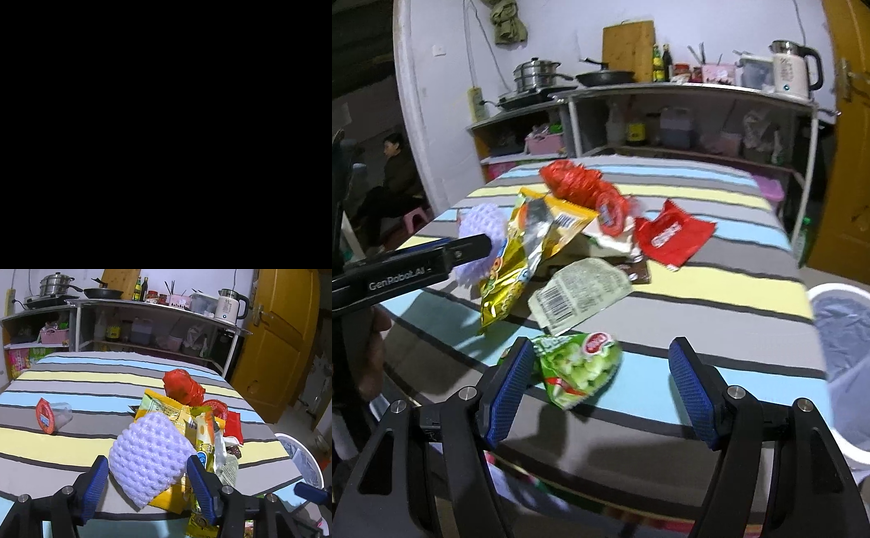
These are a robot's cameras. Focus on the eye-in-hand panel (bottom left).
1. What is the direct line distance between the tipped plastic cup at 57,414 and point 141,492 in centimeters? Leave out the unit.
14.5
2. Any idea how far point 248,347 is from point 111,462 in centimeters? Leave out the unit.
121.0
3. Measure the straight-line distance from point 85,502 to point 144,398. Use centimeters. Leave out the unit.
13.4
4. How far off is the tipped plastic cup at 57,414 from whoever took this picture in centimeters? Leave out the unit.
17.0
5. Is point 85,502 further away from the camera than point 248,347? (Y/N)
N
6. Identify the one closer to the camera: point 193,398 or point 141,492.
point 141,492
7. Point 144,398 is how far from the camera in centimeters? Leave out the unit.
18.2
